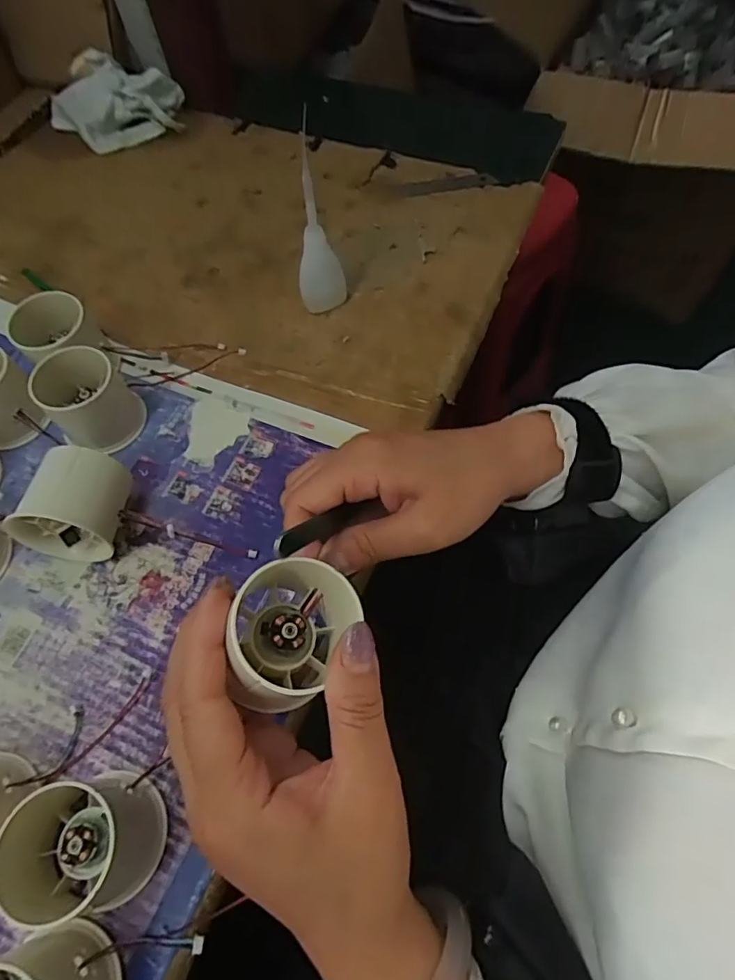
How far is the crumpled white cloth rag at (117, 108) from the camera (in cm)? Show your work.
Edges: (51, 101), (184, 101)
Actual size ≈ 13.1 cm
Size in pixels = 184 − 51 = 133 px
Focal length ≈ 520 px
Depth = focal length × actual size ÷ size in pixels = 520 × 13.1 ÷ 133 = 51.2 cm
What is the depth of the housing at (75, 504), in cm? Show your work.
Edges: (3, 520), (114, 553)
Actual size ≈ 6.8 cm
Size in pixels = √((114 − 3)² + (553 − 520)²) = 116 px
Depth = focal length × actual size ÷ size in pixels = 520 × 6.8 ÷ 116 = 30.5 cm
